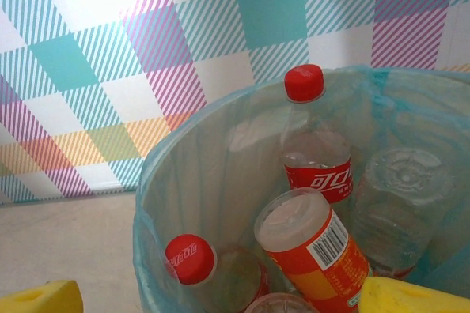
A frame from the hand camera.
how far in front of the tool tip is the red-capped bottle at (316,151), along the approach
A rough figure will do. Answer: 19 cm
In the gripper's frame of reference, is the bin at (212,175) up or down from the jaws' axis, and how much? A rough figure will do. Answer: down 5 cm
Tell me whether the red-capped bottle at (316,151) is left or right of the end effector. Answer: right
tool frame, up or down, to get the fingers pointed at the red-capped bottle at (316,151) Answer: down
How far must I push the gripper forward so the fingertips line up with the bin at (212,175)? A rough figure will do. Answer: 19 cm
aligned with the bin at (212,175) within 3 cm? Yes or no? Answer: no
